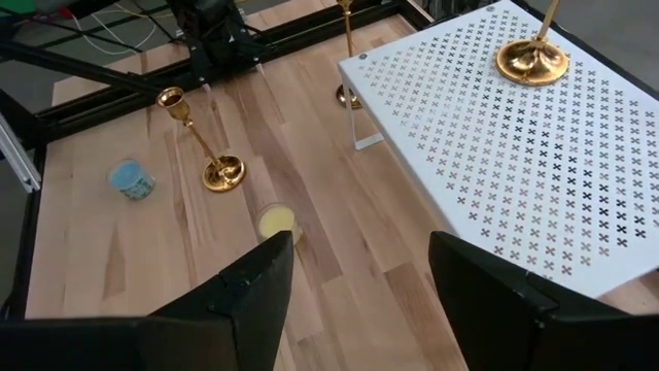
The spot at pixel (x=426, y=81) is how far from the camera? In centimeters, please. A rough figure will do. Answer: 35
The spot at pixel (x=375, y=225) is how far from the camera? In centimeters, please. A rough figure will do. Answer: 44
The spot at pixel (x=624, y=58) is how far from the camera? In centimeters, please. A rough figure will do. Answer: 180
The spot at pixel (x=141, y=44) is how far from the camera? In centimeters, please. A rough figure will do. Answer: 225
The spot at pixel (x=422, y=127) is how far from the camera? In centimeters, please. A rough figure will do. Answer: 32
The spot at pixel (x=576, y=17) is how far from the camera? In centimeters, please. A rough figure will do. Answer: 205
